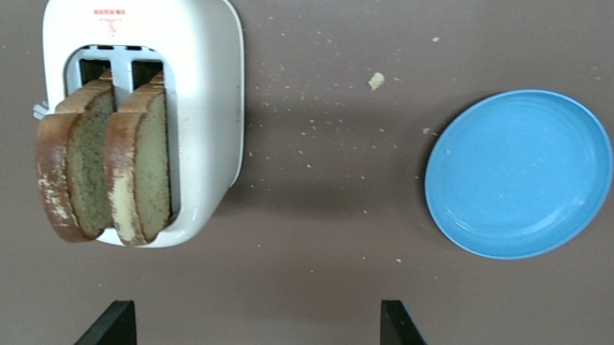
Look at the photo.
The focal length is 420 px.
**What left/right and up/down correction puts the bread slice at x=137, y=180 dead ahead of the jaws in inches?**
Left 3.4 inches and up 1.4 inches.

**What's the sideways correction so the jaws line up with the blue plate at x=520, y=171 in inches?**
Right 10.9 inches.

**up or down in the picture so the gripper points at the blue plate**
Up.

**how far is the blue plate in front of gripper along the direction its pointing
In inches, please.**
Approximately 12.2 inches.

**How far in front of the tool tip does the bread slice at x=137, y=180 sit along the approach axis, ignoring sideways offset in inches?**
Approximately 4.3 inches.

